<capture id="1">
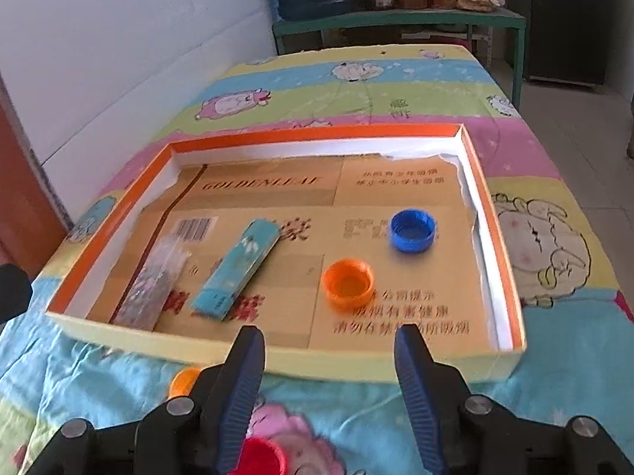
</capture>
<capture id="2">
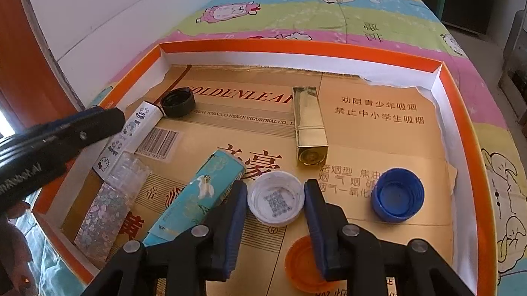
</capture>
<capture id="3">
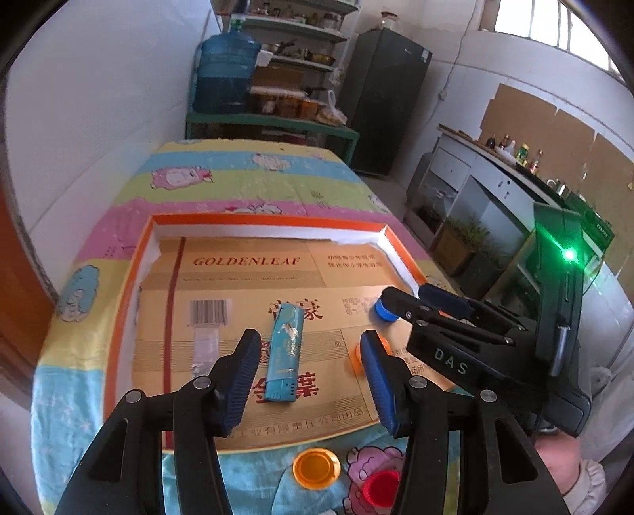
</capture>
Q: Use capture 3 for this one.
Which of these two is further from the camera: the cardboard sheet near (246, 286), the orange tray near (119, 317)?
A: Ranking the cardboard sheet near (246, 286) and the orange tray near (119, 317) by depth, the farther comes out as the cardboard sheet.
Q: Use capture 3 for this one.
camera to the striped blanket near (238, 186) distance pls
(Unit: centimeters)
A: The distance from the camera to the striped blanket near (238, 186) is 37.4 cm.
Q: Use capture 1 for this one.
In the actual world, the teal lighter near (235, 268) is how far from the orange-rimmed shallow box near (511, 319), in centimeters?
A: Straight-line distance, the teal lighter near (235, 268) to the orange-rimmed shallow box near (511, 319): 16.9 cm.
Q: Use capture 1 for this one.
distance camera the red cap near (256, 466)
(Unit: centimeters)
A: The red cap near (256, 466) is at a depth of 14.9 cm.
